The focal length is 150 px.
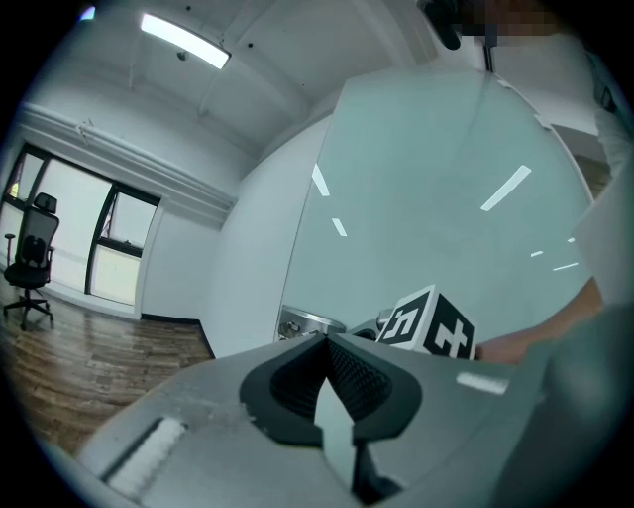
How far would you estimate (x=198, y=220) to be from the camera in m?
1.849

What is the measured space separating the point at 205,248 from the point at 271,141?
2078 mm

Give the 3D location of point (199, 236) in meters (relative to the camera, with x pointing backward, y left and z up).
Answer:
(-1.879, 1.811, 0.293)

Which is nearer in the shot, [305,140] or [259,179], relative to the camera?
[305,140]

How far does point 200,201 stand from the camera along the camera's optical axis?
1820 millimetres

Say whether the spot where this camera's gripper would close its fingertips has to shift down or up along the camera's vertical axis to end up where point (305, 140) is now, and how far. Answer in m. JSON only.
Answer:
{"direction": "up", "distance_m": 1.048}

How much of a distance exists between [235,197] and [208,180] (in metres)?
0.557

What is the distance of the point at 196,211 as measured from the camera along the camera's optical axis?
1.809m

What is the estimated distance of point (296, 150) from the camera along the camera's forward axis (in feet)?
3.725

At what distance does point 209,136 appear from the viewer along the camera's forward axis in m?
1.654

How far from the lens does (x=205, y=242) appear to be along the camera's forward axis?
195.3cm

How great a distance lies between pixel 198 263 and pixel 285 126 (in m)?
2.480

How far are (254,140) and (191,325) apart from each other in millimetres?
3230

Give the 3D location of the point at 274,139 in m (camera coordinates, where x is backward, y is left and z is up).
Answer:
(-2.089, 0.767, 1.966)

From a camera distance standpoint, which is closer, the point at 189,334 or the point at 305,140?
the point at 305,140

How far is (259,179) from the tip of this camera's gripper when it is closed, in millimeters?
1849

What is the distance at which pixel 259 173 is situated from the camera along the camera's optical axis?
161.0 cm

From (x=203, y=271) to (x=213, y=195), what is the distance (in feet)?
3.720

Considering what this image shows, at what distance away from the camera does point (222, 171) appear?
191.9 centimetres

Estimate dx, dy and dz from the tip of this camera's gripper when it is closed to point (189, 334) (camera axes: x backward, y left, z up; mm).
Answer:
(-1420, 1809, -1032)

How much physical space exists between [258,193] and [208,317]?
1.638 meters

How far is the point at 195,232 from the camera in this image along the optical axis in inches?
72.11

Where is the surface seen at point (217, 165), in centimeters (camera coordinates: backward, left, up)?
(-184.8, 160.3, 141.7)
